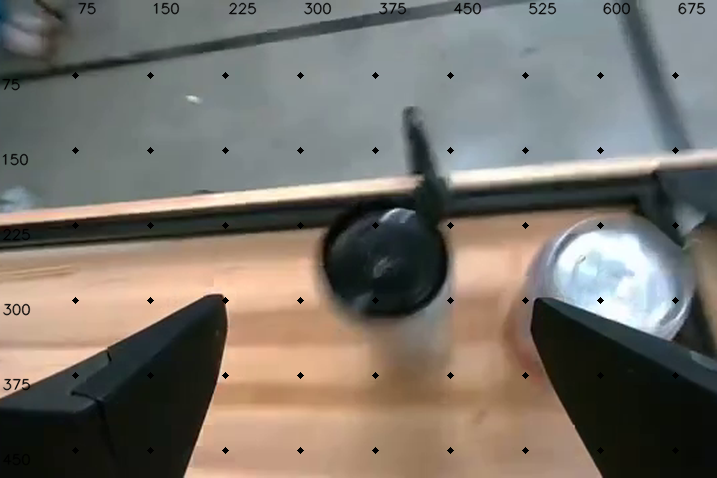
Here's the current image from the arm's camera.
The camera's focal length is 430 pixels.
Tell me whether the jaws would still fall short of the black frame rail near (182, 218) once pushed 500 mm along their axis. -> No.
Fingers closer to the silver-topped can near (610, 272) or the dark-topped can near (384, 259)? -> dark-topped can
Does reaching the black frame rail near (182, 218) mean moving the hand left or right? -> left
